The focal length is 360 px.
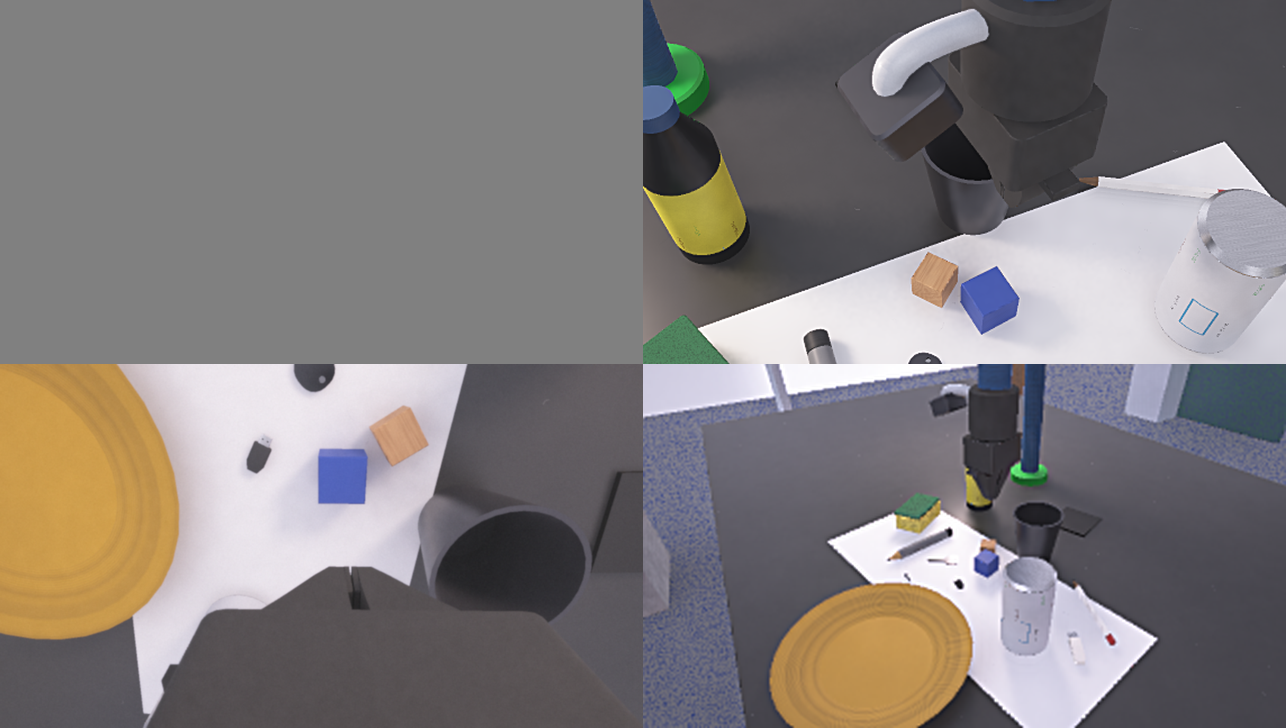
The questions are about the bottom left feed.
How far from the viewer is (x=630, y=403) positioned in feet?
0.779

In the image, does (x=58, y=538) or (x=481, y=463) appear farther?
(x=58, y=538)

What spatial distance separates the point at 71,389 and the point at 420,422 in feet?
0.754

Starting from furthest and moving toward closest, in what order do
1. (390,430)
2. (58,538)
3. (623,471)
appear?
(58,538) → (623,471) → (390,430)

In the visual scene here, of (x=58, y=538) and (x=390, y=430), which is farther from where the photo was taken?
(x=58, y=538)

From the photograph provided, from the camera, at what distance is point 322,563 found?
290mm

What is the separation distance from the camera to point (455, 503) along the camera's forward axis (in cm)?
21.8

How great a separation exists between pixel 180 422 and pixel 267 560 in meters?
0.118

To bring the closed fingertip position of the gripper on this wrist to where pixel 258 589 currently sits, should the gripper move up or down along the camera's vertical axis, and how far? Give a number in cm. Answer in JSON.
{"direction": "down", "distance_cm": 2.3}

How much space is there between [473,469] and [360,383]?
100mm

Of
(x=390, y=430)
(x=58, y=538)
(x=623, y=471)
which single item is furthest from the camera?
(x=58, y=538)

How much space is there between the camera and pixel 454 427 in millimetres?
247

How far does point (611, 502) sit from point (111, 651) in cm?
43.3

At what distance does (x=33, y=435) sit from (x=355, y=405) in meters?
0.223

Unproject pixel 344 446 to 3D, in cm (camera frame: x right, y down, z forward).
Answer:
(1.6, -6.9, 25.2)

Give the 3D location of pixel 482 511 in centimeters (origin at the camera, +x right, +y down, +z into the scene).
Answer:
(8.2, -1.8, 18.3)

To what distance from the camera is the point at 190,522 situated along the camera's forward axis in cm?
27.9

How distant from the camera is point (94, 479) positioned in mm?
262

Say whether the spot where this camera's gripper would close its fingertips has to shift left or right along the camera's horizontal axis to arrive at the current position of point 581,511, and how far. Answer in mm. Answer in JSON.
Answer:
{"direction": "right", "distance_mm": 184}

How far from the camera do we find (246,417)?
0.806ft

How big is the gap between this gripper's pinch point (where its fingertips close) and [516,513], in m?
0.157

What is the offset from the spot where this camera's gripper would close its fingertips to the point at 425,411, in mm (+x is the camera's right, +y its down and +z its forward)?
(59, -103, 110)

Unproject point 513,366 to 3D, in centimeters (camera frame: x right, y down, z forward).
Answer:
(12.2, -11.5, 23.0)

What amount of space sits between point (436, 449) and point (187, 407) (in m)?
0.173

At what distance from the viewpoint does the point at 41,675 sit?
13.81 inches

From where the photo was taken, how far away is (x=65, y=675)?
35.0 centimetres
